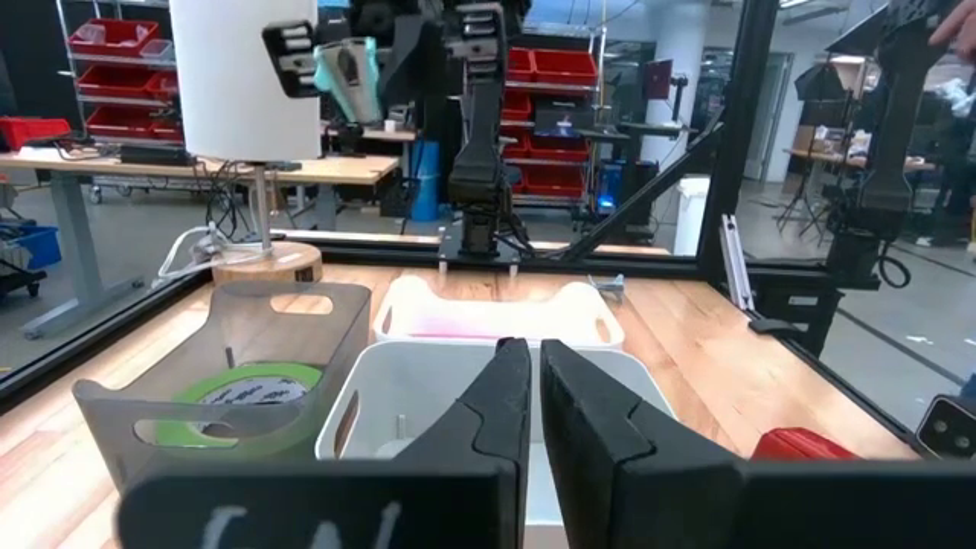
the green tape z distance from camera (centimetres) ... 38.7
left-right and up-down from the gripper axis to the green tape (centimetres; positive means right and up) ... [-21.1, -15.4]
